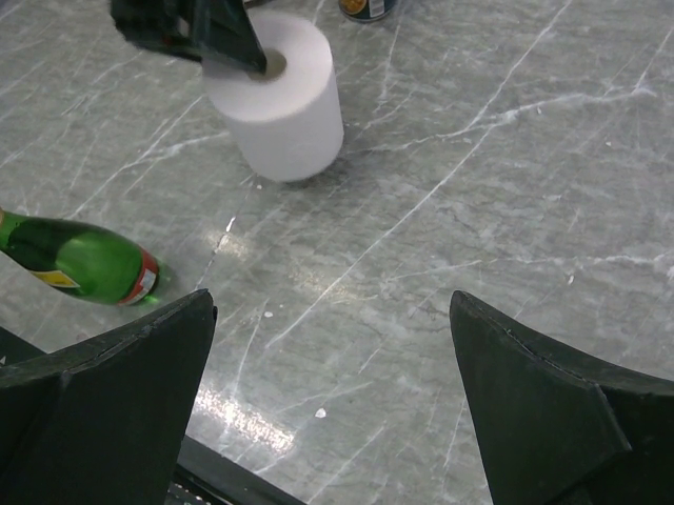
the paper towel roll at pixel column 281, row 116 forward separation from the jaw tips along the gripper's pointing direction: 201 millimeters
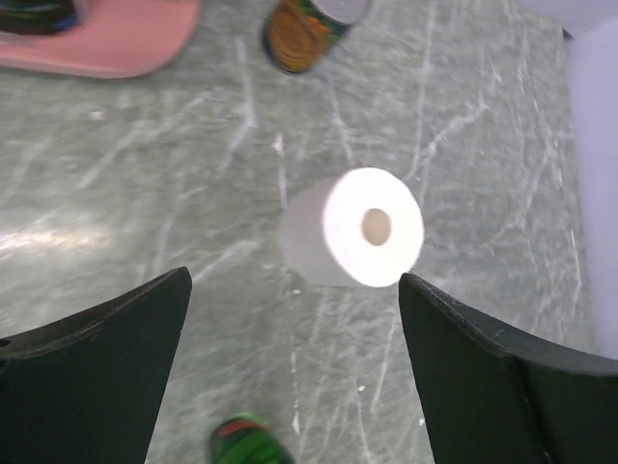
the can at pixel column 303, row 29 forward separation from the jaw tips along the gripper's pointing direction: 294 millimeters
